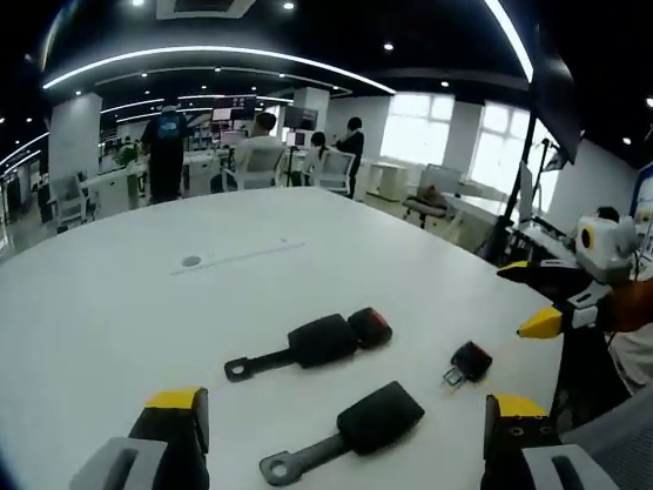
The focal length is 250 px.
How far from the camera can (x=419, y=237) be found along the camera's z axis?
695 millimetres

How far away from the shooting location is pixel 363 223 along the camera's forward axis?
2.422 feet

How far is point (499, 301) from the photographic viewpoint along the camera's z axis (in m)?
0.42

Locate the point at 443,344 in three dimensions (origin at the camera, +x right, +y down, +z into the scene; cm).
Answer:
(16.4, 13.7, 30.1)

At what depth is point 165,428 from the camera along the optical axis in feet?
0.18

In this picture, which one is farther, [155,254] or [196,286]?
[155,254]

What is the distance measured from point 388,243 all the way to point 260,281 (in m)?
0.35

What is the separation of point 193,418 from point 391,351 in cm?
26.7

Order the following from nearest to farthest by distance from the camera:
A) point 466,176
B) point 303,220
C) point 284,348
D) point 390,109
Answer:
point 284,348, point 303,220, point 466,176, point 390,109

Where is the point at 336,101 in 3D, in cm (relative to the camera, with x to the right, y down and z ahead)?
(21.3, -401.2, 609.8)

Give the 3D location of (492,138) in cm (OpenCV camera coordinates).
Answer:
(292.8, -206.3, 347.6)

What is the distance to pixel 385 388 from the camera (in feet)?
0.66

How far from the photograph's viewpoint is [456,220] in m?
2.03

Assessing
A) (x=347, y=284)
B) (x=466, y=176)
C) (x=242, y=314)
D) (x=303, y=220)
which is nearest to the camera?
(x=242, y=314)

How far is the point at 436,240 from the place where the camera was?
2.295ft

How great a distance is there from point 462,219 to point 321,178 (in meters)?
1.63

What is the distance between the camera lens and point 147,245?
46.9 centimetres

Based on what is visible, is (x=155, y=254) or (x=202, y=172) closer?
(x=155, y=254)

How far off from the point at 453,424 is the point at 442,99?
5488 mm

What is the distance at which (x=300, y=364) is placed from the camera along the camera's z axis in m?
0.25

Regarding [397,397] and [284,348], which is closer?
[397,397]

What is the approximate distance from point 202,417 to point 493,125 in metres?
5.10

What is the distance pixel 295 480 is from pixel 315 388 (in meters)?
0.10
